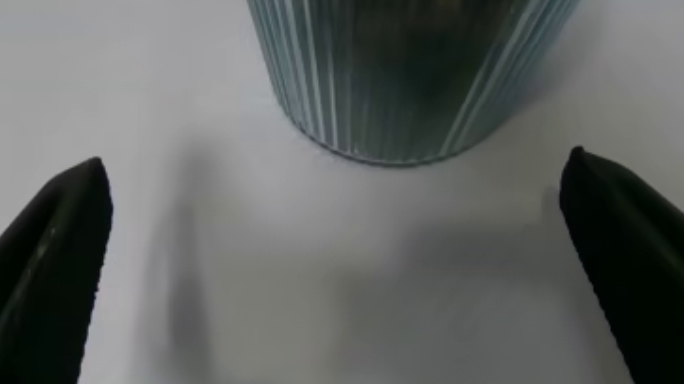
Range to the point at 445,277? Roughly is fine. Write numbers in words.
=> six inches
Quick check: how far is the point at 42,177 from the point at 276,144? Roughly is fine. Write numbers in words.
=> three inches
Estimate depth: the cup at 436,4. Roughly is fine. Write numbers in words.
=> four inches
